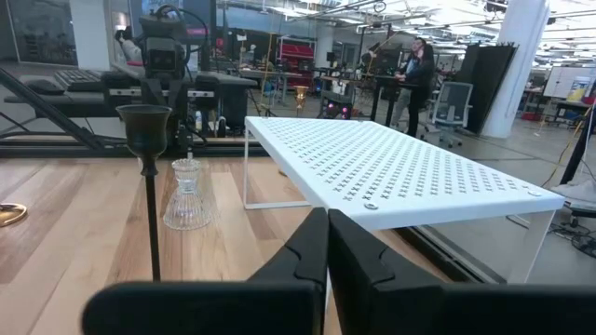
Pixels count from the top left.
- Moving sideways at a steady speed, the black candle holder at pixel 143,116 would exit the picture slowest by heading which way, left or right?
- right
- To set a cup down as far from the black candle holder at pixel 143,116 as possible, which side of the image should it go on, left or right?
- right
